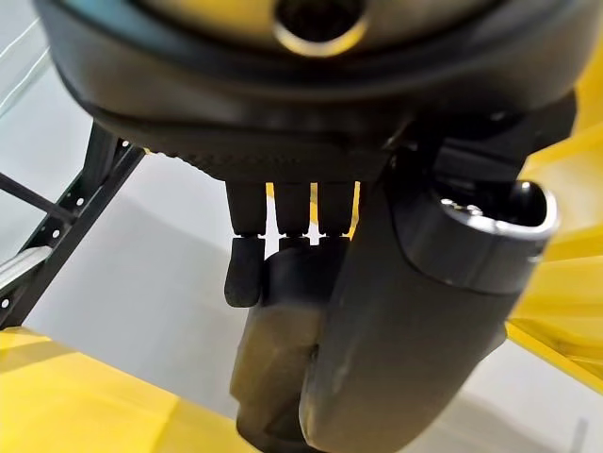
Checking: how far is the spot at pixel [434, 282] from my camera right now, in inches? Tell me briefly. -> The z-distance from the camera to the spot at pixel [434, 282] is 2.5 in.
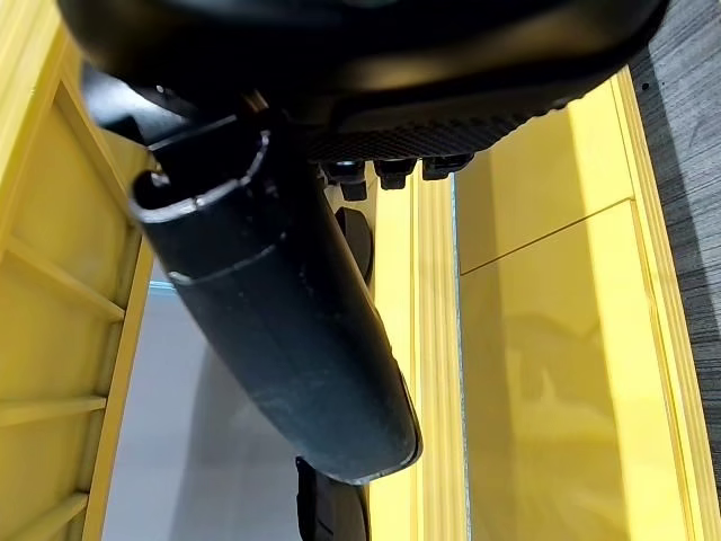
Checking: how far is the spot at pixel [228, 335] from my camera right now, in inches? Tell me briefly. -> The z-distance from the camera to the spot at pixel [228, 335] is 2.8 in.
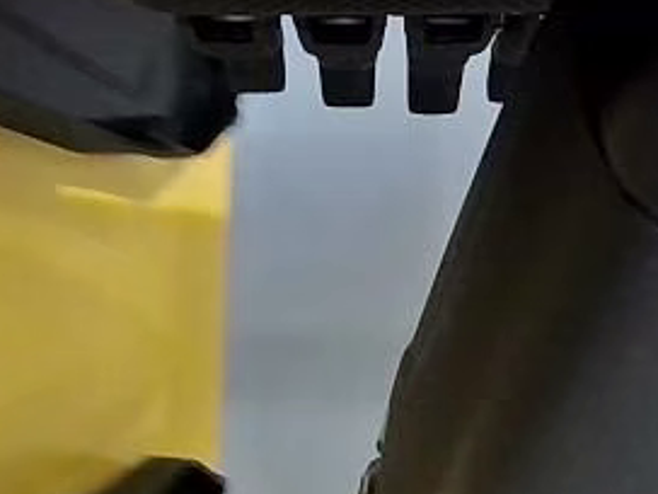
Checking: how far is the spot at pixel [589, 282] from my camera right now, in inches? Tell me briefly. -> The z-distance from the camera to the spot at pixel [589, 282] is 2.4 in.
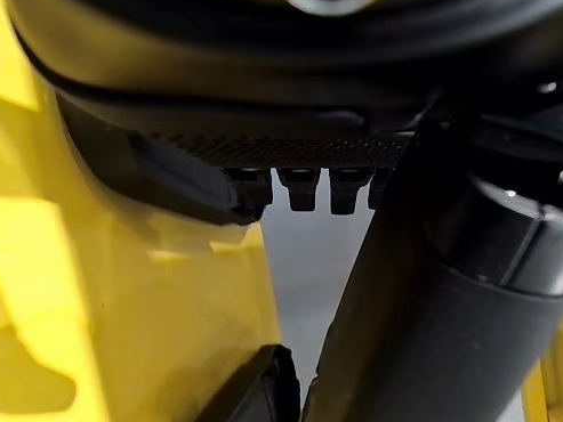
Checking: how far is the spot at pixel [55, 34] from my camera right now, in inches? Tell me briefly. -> The z-distance from the camera to the spot at pixel [55, 34] is 2.1 in.
